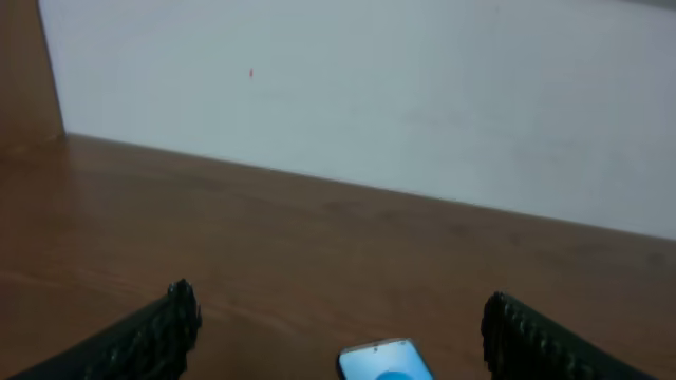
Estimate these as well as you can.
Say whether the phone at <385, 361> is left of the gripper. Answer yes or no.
no
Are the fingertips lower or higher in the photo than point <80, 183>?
The fingertips are lower in the photo.
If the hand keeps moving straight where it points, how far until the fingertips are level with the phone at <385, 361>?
About 128 millimeters, forward only.
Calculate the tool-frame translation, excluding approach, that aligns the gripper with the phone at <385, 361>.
You'd move 39 millimeters to the right and 189 millimeters down.
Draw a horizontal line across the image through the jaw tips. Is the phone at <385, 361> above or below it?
The phone at <385, 361> appears below the jaw tips in the image.
